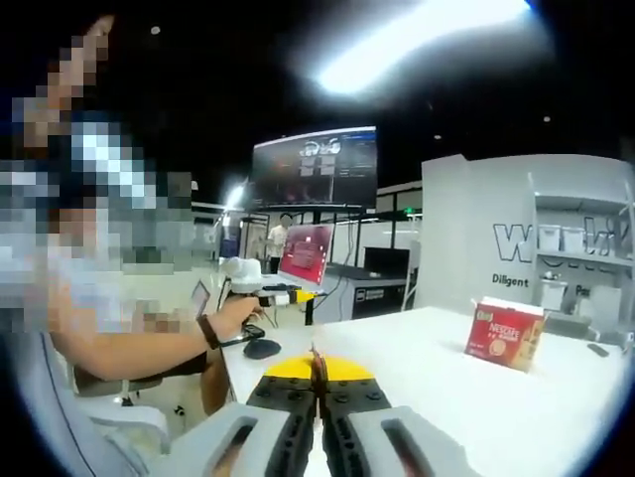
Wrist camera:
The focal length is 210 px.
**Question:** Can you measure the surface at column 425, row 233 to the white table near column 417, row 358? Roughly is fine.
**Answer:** about 2.6m

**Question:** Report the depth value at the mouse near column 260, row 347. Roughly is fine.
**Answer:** about 0.5m

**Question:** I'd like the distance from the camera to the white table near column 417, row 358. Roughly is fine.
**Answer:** about 0.5m

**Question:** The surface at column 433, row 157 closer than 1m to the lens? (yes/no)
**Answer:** no

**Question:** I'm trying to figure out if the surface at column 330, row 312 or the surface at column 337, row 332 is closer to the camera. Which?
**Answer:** the surface at column 337, row 332

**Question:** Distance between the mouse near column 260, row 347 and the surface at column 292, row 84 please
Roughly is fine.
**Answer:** about 2.3m

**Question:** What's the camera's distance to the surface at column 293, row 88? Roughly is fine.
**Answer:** about 1.7m

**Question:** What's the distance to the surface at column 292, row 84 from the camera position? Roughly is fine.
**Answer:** about 1.6m

